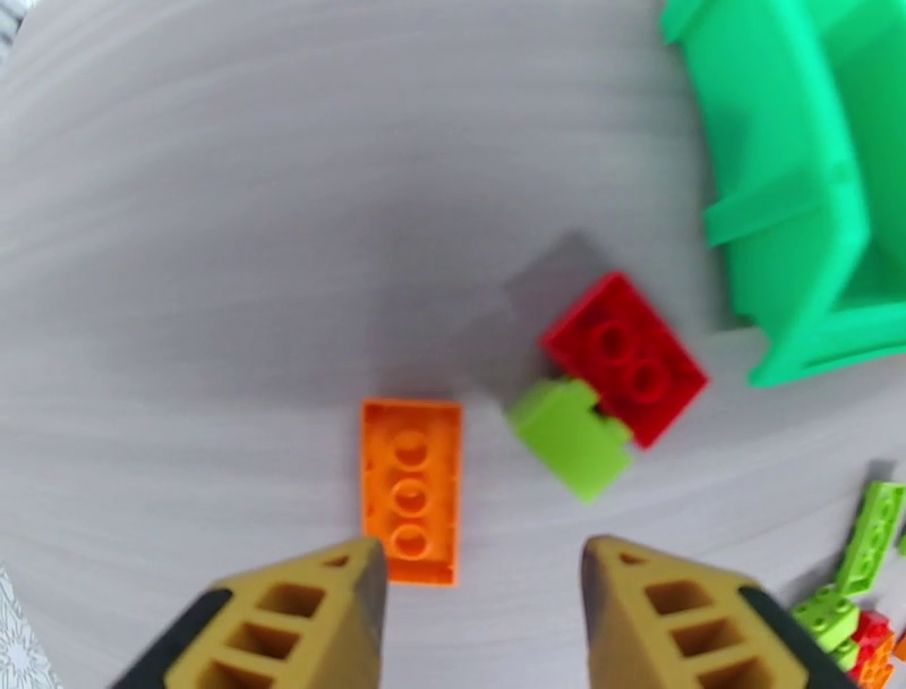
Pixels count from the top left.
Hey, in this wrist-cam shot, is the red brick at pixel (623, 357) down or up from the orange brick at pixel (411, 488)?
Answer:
Up.
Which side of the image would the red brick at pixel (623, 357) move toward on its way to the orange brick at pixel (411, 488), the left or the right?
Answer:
Left.
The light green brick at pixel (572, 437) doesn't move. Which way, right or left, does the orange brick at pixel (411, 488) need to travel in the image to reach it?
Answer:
Right.
